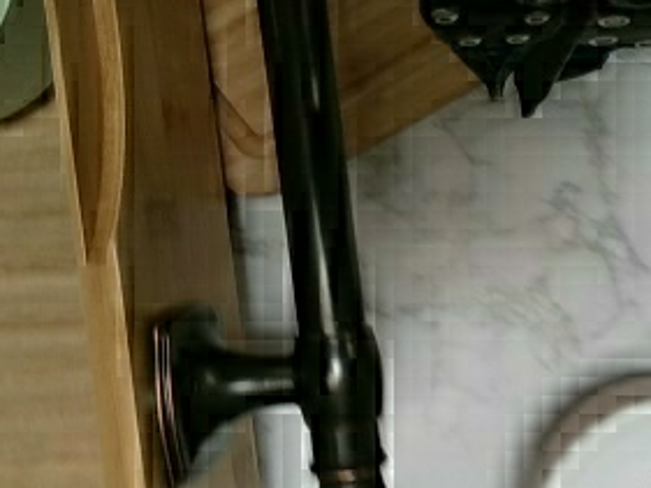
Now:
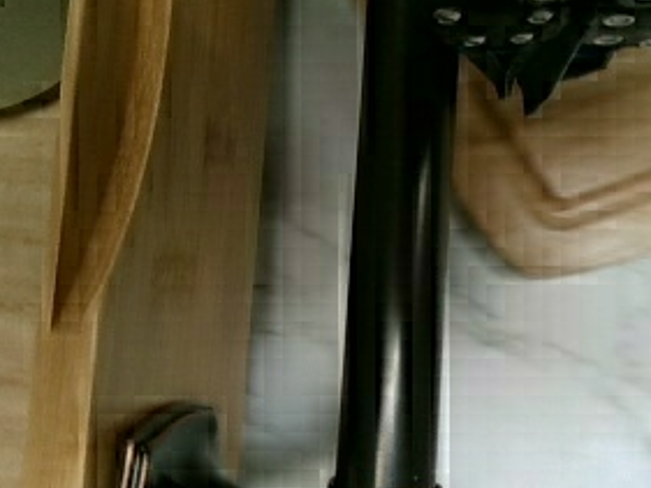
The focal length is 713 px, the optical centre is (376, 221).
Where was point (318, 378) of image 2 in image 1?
hidden
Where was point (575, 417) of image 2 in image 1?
hidden
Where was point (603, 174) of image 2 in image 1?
hidden
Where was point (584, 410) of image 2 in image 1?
hidden
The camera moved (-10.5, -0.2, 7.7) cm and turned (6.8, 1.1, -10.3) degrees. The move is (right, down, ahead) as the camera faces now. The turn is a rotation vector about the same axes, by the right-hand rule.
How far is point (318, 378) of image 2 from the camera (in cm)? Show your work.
Same point in image 1: hidden, so can't triangulate
Depth by eye ≈ 23.8 cm
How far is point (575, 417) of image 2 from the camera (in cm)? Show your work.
Same point in image 1: hidden, so can't triangulate
Depth by eye ≈ 22.7 cm
